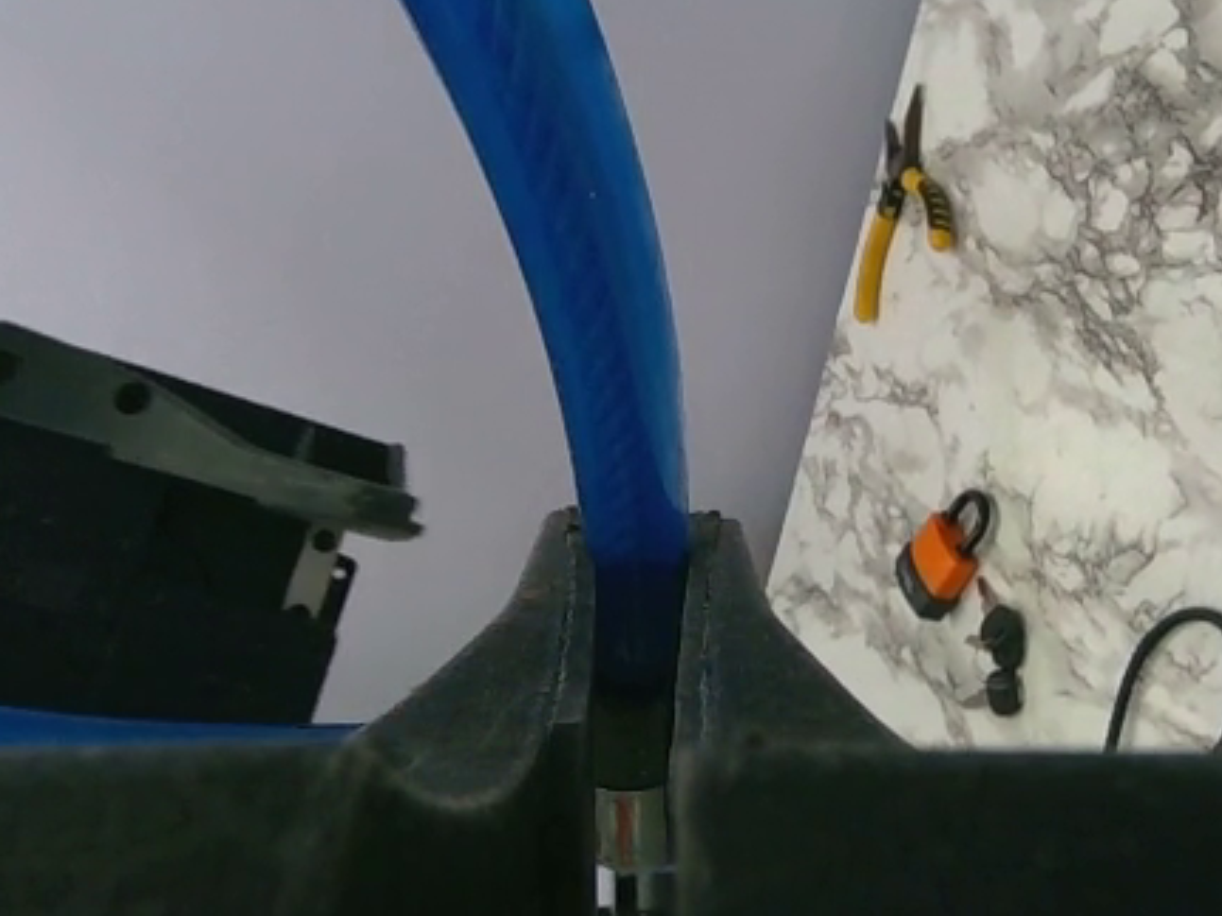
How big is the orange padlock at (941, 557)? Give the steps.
Actual span ≈ 7.4 cm
Edge pixels: (911, 606), (983, 491)
Apparent span = sqrt((983 - 911)^2 + (606 - 491)^2) = 136 px
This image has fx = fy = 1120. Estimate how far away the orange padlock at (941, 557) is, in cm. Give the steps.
Depth = focal length * actual span / apparent span = 1120 * 7.4 / 136 = 60.9 cm
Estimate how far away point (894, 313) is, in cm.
74.2
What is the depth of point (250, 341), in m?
0.782
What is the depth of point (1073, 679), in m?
0.501
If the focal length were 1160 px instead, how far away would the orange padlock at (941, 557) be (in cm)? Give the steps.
Depth = focal length * actual span / apparent span = 1160 * 7.4 / 136 = 63.1 cm
